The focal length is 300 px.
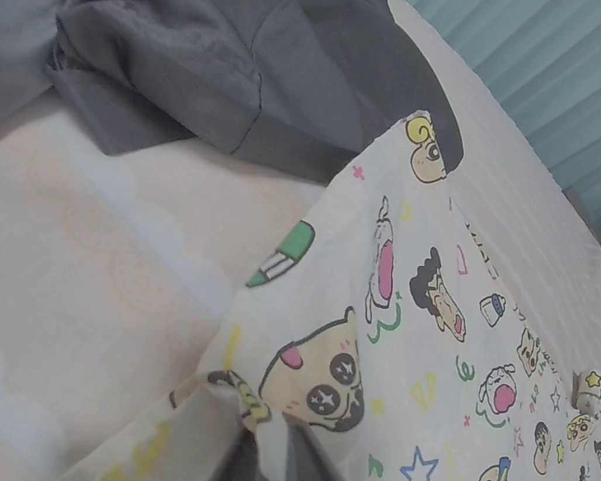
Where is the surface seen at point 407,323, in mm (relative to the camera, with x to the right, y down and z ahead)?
(54, 41, 144)

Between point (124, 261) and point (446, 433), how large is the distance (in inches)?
6.81

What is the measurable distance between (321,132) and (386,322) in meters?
0.09

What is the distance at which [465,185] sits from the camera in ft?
0.98

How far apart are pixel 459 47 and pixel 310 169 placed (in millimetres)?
1424

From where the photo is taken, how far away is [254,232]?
13.0cm

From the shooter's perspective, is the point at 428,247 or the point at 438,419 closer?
the point at 438,419

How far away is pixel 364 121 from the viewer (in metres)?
0.15

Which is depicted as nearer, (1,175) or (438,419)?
(1,175)

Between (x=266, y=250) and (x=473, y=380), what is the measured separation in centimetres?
15.4

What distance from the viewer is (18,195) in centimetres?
8.3

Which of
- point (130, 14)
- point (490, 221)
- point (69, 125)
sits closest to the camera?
point (130, 14)

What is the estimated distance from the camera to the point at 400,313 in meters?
0.14

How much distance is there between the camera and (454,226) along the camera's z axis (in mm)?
200

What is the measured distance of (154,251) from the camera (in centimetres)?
10.3

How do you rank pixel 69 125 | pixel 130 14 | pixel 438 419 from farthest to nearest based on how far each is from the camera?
pixel 438 419 > pixel 69 125 > pixel 130 14

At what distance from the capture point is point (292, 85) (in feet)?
0.39

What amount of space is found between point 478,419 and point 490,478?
0.04 metres

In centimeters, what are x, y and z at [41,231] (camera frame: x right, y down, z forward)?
(-8.9, -0.4, 8.4)

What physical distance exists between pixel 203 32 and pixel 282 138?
0.173 feet

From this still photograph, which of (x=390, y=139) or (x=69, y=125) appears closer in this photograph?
(x=69, y=125)

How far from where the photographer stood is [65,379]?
0.228ft

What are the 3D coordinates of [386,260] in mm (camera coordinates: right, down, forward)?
(42, 9, 145)
